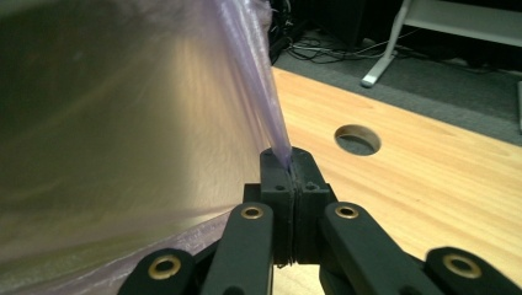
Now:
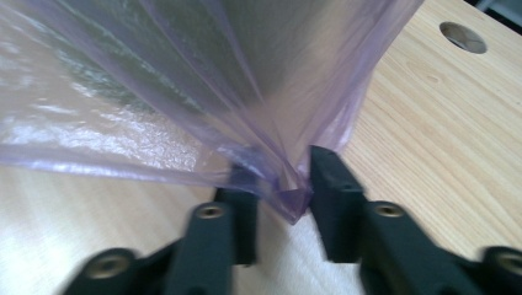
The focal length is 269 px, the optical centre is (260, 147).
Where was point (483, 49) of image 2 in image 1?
[377, 146]
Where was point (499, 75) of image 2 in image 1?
[396, 172]
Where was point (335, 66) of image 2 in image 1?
hidden
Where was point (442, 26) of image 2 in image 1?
[337, 134]
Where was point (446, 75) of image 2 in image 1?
[347, 198]
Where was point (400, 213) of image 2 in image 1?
on the gripper
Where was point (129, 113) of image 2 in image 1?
out of view
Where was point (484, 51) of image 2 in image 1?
[378, 148]
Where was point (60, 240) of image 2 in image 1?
out of view
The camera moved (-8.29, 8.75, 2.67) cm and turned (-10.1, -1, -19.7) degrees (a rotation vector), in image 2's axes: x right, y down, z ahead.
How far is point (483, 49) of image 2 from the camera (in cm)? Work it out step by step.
Same point in image 1: (377, 146)
Lens distortion: small
Corrected for the turn = (377, 146) rotated by (10.1, 1, 19.7) degrees = (384, 140)
Shift in x = 384 - 483 = -99 px
Pixels from centre = 384 - 260 = 124 px
Depth = (focal length * move right - pixels from centre * move ahead) / shift = (269 * (-8.29) - 124 * 2.67) / (-99) = (-2230.01 - 331.08) / (-99) = -2561.09 / (-99) = 25.9 cm
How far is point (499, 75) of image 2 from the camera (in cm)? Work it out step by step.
Same point in image 1: (396, 172)
Lens distortion: small
Corrected for the turn = (396, 172) rotated by (10.1, 1, 19.7) degrees = (391, 170)
Shift in x = 391 - 499 = -108 px
Pixels from centre = 391 - 260 = 131 px
Depth = (focal length * move right - pixels from centre * move ahead) / shift = (269 * (-8.29) - 131 * 2.67) / (-108) = (-2230.01 - 349.77) / (-108) = -2579.78 / (-108) = 23.9 cm
